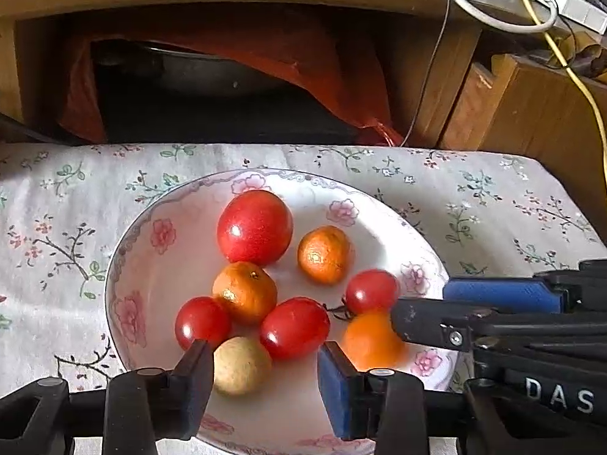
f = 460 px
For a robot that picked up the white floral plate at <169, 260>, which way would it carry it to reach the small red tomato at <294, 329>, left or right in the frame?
Right
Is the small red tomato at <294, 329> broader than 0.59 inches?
Yes
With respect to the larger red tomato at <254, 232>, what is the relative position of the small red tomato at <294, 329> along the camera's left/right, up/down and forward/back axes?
0.8 inches right, then 1.8 inches down, then 1.1 inches back
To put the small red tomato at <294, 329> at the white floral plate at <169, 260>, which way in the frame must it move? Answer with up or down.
Up
